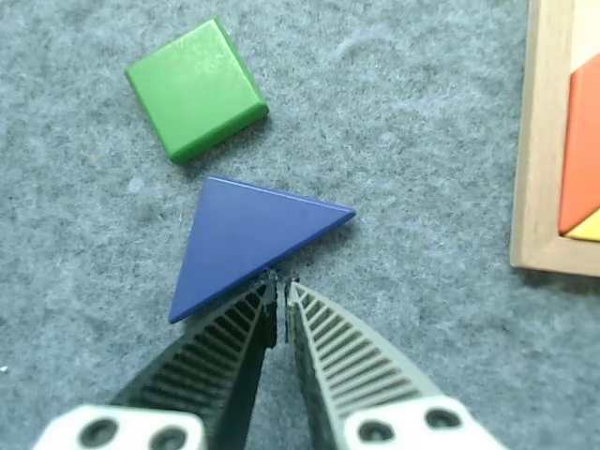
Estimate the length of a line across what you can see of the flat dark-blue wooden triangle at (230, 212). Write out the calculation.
Actual size ~ 3.3 cm
Endpoints: (210, 177), (263, 269)
Apparent size = sqrt((263 - 210)**2 + (269 - 177)**2) = 106 px
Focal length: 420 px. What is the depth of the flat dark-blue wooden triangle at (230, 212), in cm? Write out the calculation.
Distance from the camera = focal length * actual size / apparent size = 420 * 3.3 / 106 = 13.1 cm
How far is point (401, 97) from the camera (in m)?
0.14
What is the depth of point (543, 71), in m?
0.12
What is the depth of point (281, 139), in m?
0.14
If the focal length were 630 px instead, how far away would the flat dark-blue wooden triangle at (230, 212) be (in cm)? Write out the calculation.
Distance from the camera = focal length * actual size / apparent size = 630 * 3.3 / 106 = 19.6 cm
